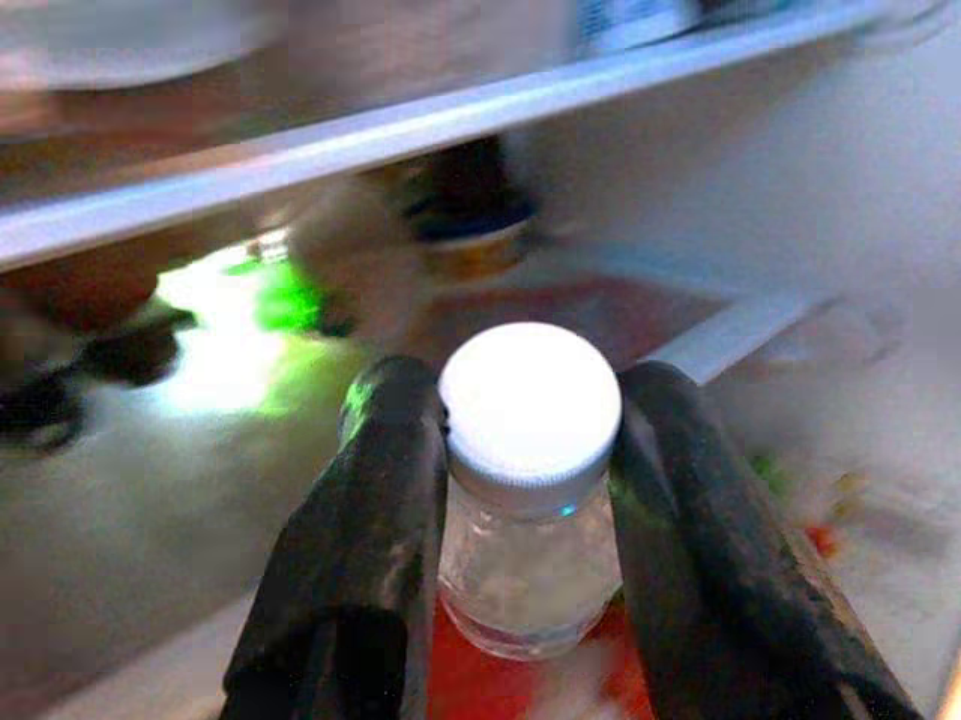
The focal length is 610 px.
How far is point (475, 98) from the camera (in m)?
0.180
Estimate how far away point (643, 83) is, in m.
0.220
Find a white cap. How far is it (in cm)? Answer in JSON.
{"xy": [529, 390], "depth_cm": 8.9}
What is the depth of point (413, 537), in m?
0.062
